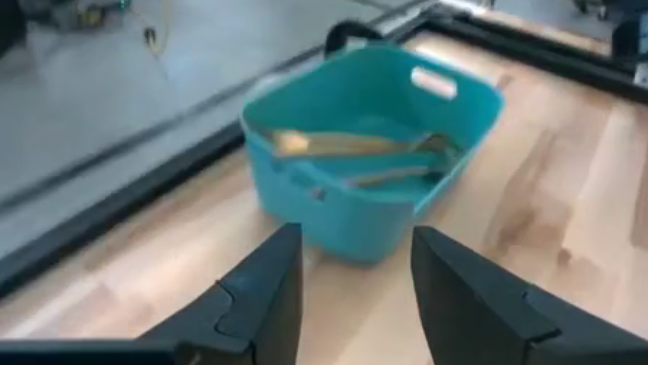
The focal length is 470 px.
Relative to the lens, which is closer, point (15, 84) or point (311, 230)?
point (311, 230)

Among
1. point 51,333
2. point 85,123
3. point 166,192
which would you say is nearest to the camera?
point 51,333

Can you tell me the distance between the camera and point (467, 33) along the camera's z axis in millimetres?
666

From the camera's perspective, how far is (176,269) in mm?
321

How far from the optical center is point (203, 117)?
2.114m

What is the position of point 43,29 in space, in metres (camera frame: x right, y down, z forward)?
(-1.590, -0.866, 2.565)

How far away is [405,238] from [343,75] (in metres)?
0.164

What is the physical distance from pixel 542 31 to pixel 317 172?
0.603m

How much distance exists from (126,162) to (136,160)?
3.7 centimetres

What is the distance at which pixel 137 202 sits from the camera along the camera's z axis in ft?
1.157

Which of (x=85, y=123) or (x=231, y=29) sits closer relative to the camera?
(x=85, y=123)

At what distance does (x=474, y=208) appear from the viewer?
1.311 ft

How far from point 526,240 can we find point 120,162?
170.7cm

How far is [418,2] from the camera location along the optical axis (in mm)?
3565

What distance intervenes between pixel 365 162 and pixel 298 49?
97.55 inches

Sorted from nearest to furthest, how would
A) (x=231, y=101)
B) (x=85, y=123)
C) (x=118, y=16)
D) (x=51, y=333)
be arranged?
(x=51, y=333) < (x=85, y=123) < (x=231, y=101) < (x=118, y=16)

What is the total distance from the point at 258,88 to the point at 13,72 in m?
1.172

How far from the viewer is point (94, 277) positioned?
0.309 meters

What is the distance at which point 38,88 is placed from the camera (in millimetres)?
2104

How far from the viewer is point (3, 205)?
1525mm

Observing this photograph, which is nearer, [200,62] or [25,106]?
[25,106]

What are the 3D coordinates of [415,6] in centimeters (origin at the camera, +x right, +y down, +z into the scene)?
(68.7, -132.2, 345.9)

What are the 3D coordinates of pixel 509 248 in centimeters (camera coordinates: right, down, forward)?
(14.4, 5.1, 36.6)
